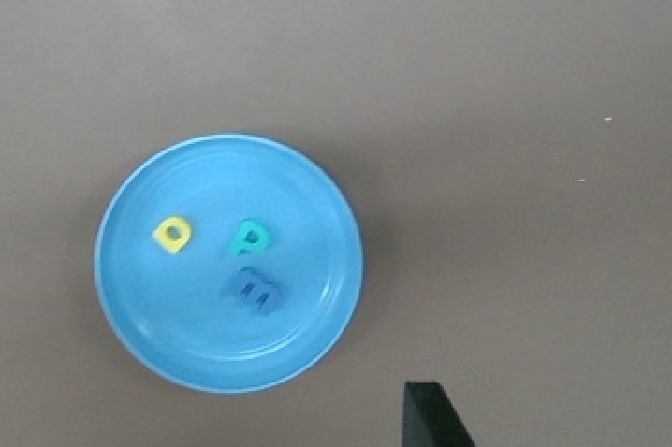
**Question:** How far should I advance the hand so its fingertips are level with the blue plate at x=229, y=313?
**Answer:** About 38.6 centimetres, forward only.

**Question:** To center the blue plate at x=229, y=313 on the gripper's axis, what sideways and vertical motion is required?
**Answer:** Shift 0.3 centimetres right and 11.8 centimetres down.

